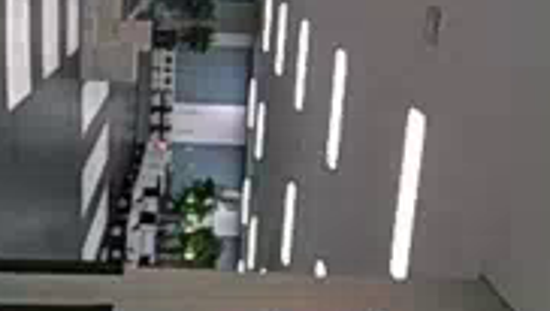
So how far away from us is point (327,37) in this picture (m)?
7.36
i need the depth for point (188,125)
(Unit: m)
12.70
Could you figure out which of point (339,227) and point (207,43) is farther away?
point (207,43)
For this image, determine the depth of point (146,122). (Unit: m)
12.75
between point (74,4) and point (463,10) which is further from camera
point (74,4)
